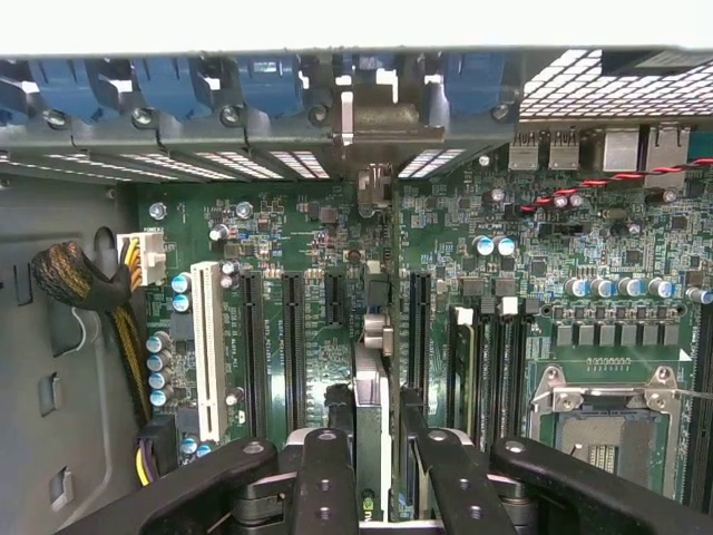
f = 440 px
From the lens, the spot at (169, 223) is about 210 mm away.
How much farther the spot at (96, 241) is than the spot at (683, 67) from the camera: 114 mm.
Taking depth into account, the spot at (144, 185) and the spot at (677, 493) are 310 mm apart.
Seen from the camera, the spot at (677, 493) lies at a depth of 226 mm.
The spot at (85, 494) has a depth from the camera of 181 mm.
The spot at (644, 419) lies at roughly 219 mm from the camera.
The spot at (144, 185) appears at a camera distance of 207 mm.
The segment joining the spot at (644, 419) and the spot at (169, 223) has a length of 255 mm.
